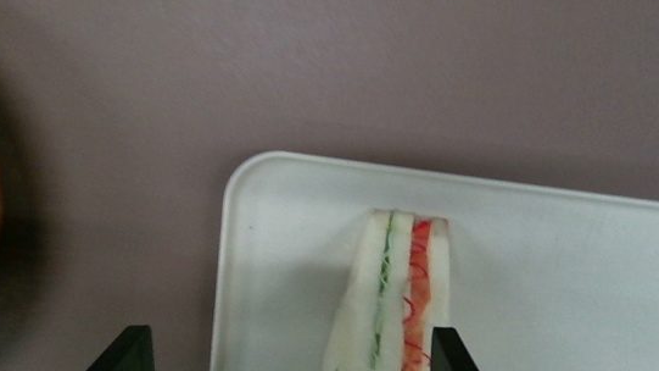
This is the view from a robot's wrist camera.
> Tool tip moves 0.3m along its heading. Still short of the tray at (571, 299) afterwards? Answer in JSON.
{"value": false}
> What's the lateral misalignment of the tray at (571, 299) relative to the jaws (metres)? Answer in JSON. Count right as positive.
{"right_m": 0.168}
